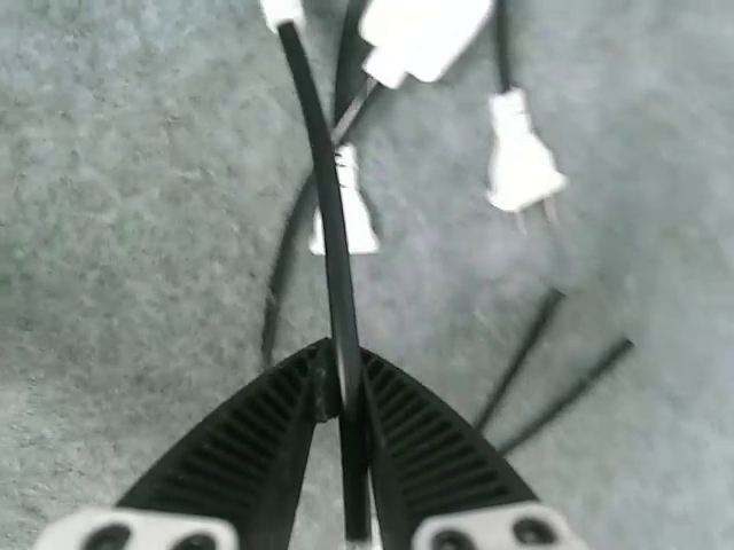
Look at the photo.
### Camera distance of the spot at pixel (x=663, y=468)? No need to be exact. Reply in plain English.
The distance between the camera and the spot at pixel (x=663, y=468) comes out to 267 mm.

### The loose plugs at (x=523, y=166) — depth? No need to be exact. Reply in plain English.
The picture puts the loose plugs at (x=523, y=166) at a depth of 191 mm.

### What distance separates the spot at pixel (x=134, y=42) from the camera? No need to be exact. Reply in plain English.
Measured from the camera, the spot at pixel (x=134, y=42) is 165 mm away.

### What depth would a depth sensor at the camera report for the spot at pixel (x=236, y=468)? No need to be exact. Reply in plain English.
As far as I can tell, the spot at pixel (x=236, y=468) is 89 mm from the camera.

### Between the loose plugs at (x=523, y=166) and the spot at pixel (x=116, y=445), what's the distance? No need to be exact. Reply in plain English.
The actual distance between the loose plugs at (x=523, y=166) and the spot at pixel (x=116, y=445) is close to 211 mm.

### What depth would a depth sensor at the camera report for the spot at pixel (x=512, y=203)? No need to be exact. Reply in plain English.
The spot at pixel (x=512, y=203) appears at a camera distance of 197 mm.

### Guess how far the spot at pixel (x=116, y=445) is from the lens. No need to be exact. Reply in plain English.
Relative to the camera, the spot at pixel (x=116, y=445) sits at a depth of 233 mm.

